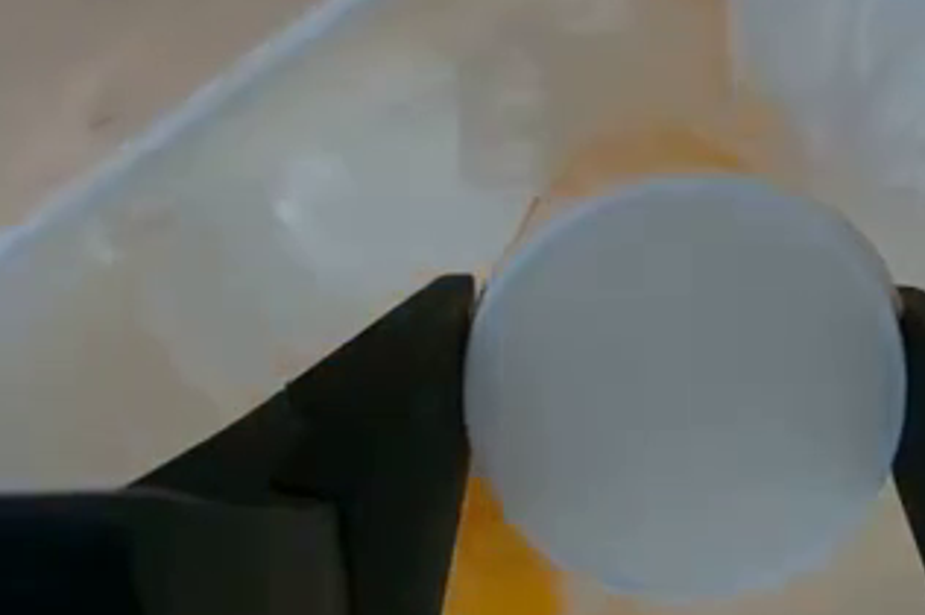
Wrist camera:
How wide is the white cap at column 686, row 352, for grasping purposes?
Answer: Around 4.2 centimeters, I'd say.
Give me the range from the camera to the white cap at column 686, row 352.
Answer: 9.0 centimeters.
